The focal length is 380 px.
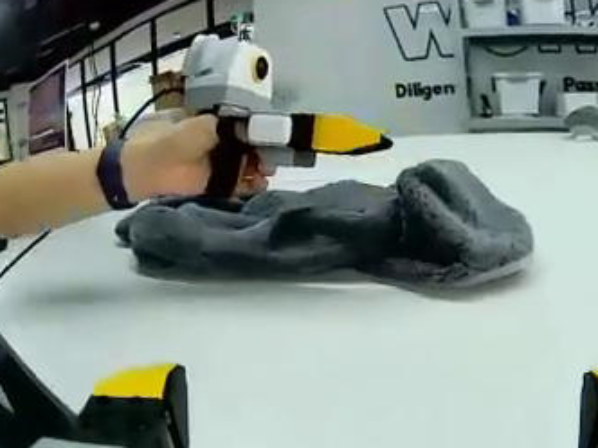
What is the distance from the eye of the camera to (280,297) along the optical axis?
305 millimetres

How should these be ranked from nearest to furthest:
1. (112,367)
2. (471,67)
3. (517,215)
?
1. (112,367)
2. (517,215)
3. (471,67)

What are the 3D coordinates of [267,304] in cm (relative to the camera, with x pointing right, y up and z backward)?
(-2.6, -6.4, -29.5)

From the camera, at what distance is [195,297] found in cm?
32.5

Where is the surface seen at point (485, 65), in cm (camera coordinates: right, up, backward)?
(132.7, 116.5, -235.3)

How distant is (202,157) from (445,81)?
272.0cm

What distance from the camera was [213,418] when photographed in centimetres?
18.3

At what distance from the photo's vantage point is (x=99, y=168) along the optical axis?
0.996 feet

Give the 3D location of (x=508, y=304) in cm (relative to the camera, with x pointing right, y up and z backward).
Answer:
(14.0, -5.9, -22.8)

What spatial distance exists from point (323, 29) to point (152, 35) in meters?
2.724

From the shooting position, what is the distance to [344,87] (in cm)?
278.6

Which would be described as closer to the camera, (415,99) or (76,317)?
(76,317)

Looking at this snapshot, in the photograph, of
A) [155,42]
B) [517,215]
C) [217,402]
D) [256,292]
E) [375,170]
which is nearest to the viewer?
[217,402]

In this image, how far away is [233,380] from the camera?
0.212m

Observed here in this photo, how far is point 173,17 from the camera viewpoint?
3.965 m

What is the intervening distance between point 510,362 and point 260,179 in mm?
255

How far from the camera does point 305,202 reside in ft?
1.337

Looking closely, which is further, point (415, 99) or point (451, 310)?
point (415, 99)

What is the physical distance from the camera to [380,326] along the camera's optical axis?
241 mm

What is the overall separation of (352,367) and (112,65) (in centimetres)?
568.9

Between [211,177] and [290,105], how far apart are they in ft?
9.290

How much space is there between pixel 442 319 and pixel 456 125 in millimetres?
2753

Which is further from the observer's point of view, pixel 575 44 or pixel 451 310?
pixel 575 44
